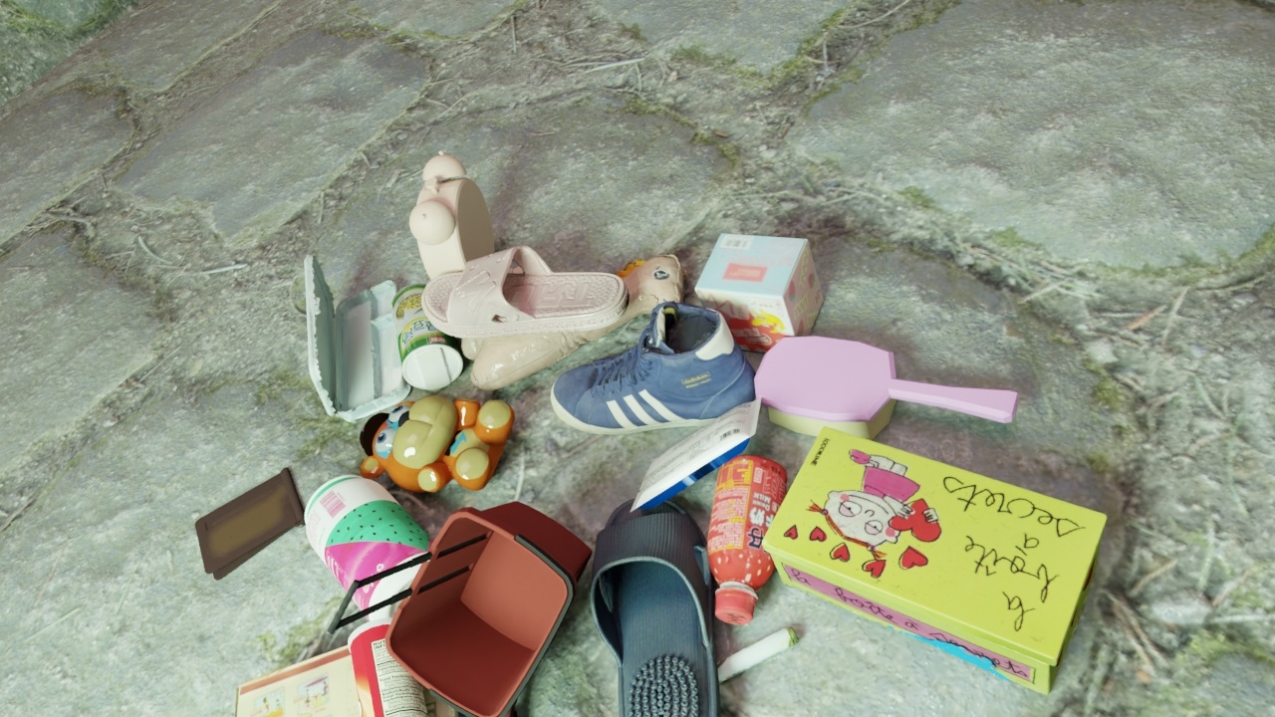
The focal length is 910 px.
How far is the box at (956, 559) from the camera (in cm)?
69.6
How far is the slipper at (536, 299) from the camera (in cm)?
96.6
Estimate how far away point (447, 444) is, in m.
0.893
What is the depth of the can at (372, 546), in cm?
87.3
